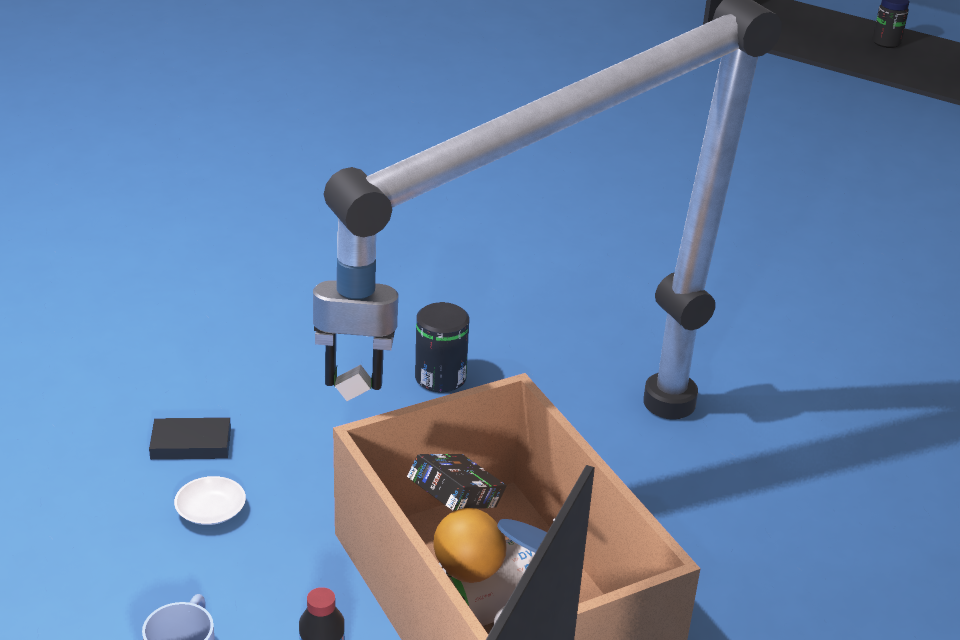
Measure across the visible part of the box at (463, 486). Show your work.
Actual size: about 11.0 cm
Edges: (418, 454), (493, 507)
Apparent size = sqrt((493 - 418)^2 + (507 - 454)^2) = 92 px
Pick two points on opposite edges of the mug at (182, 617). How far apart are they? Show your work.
Actual size: about 6.6 cm
Edges: (148, 617), (210, 617)
Apparent size = 210 - 148 = 62 px
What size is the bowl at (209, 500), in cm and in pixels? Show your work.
Actual size: about 8.7 cm
Edges: (174, 500), (244, 500)
Apparent size = 244 - 174 = 70 px
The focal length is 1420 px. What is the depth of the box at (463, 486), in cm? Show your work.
Distance from the camera = focal length * actual size / apparent size = 1420 * 11.0 / 92 = 169.8 cm
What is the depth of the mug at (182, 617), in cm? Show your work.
Distance from the camera = focal length * actual size / apparent size = 1420 * 6.6 / 62 = 151.2 cm
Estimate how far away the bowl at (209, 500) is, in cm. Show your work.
Distance from the camera = focal length * actual size / apparent size = 1420 * 8.7 / 70 = 176.5 cm
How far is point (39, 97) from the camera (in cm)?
272.2
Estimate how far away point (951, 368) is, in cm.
212.6
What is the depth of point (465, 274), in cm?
227.8
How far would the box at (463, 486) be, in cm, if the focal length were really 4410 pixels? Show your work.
Distance from the camera = focal length * actual size / apparent size = 4410 * 11.0 / 92 = 527.3 cm
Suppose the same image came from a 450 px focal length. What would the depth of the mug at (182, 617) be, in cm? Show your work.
Distance from the camera = focal length * actual size / apparent size = 450 * 6.6 / 62 = 47.9 cm
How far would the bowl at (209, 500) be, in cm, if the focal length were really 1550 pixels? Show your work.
Distance from the camera = focal length * actual size / apparent size = 1550 * 8.7 / 70 = 192.6 cm
